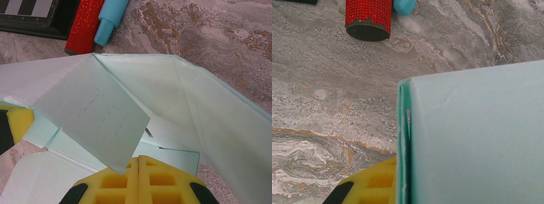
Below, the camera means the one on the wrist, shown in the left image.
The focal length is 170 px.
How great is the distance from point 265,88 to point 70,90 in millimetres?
208

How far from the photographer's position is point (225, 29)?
210 mm

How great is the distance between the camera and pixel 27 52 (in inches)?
13.44

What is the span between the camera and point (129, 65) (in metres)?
0.075

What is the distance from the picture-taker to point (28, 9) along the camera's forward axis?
29.5 centimetres

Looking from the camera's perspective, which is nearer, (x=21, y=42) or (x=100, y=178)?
(x=100, y=178)

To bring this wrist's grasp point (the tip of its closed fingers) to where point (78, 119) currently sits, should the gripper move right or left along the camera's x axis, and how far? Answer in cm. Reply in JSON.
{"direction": "left", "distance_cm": 2.4}

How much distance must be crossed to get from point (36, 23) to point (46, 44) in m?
0.050

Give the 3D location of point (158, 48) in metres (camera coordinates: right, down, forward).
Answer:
(0.031, -0.078, 0.238)

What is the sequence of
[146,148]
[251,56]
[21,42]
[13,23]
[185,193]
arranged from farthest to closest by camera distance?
[21,42], [13,23], [251,56], [146,148], [185,193]

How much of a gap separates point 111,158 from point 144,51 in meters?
0.202

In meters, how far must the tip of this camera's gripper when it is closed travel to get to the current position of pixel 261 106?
0.168

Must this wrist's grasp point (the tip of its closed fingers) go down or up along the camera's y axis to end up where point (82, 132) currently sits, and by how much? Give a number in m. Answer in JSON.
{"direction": "up", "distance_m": 0.023}

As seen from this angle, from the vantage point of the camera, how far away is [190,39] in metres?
0.224

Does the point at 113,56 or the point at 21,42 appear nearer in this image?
the point at 113,56

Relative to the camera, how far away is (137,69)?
7.6 cm

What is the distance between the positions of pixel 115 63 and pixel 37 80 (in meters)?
0.036

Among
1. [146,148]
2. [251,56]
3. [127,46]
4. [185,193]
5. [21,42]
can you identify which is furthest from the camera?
[21,42]

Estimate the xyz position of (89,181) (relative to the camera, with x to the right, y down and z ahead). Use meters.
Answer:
(-0.019, 0.032, 0.066)

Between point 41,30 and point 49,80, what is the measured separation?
303 mm

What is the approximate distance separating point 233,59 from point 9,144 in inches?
10.38

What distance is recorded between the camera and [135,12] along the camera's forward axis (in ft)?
0.860

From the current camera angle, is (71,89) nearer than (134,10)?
Yes

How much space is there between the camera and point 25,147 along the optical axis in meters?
0.299

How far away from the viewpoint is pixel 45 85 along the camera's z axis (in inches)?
2.53

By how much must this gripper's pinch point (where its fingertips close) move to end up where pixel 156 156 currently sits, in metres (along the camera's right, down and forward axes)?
(0.018, 0.016, 0.066)

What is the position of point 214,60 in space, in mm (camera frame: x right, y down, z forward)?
(99, -53, 208)
